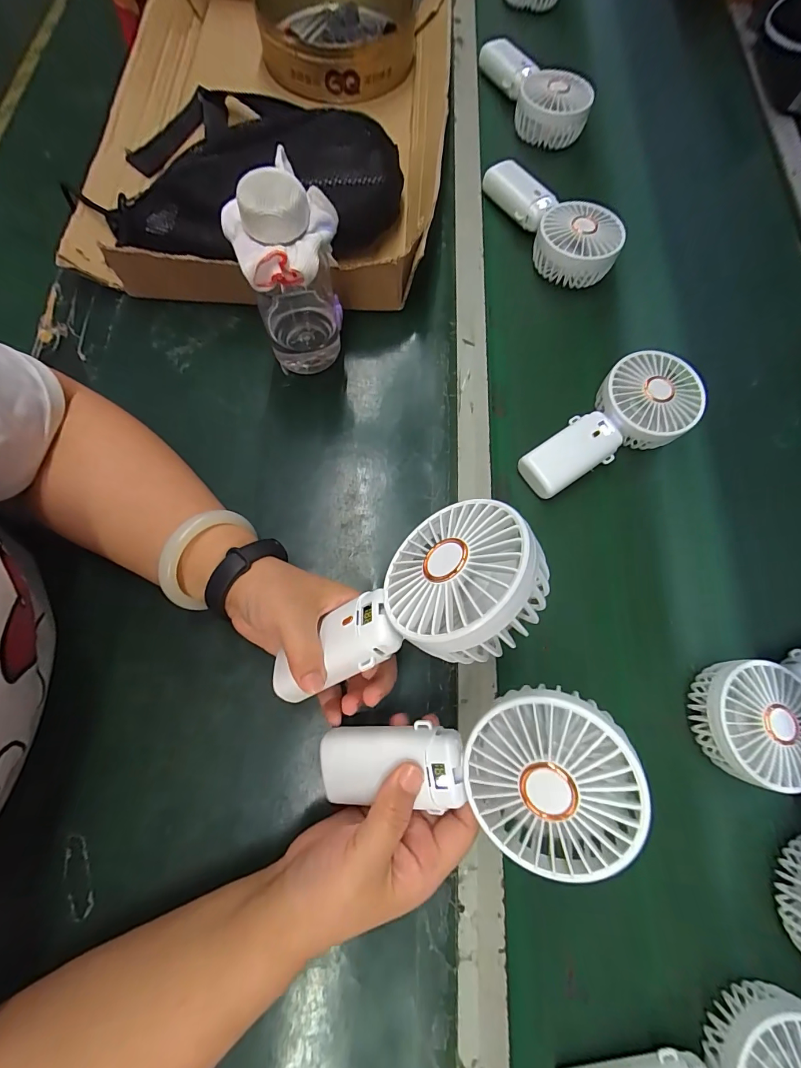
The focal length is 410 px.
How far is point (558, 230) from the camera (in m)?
0.445
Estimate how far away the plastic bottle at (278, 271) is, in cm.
33.0
